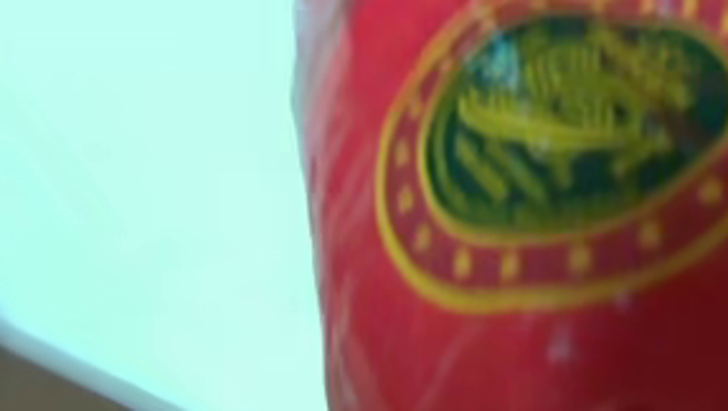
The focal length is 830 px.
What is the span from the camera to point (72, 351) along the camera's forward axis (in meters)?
0.562

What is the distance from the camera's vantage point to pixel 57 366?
577mm

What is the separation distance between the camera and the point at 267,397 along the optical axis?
18.88 inches

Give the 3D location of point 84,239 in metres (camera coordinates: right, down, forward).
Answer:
(-0.151, 0.019, 0.486)

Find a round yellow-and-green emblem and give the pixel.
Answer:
(708, 181)

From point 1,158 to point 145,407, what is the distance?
0.173 m

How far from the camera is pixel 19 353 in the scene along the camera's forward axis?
1.941ft

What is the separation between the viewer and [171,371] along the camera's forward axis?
1.691ft

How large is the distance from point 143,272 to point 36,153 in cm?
8.4

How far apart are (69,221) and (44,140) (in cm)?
5.1

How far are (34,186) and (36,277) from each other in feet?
0.246

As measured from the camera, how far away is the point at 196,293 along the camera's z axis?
1.506 ft

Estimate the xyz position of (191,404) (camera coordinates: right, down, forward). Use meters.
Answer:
(-0.102, 0.121, 0.523)

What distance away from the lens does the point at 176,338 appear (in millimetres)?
493

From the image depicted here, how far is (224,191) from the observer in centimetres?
40.4
